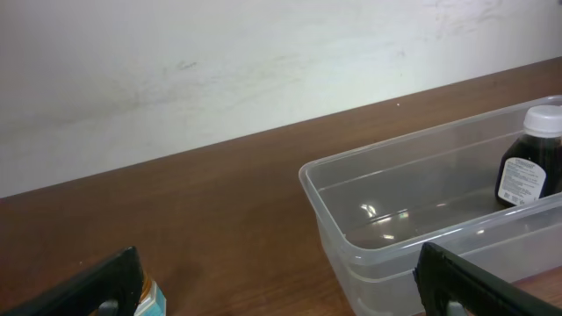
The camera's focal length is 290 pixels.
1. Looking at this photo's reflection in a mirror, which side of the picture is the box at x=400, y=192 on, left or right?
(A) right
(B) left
B
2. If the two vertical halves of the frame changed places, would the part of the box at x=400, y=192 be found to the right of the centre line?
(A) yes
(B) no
B
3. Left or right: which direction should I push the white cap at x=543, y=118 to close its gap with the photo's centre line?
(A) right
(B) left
B
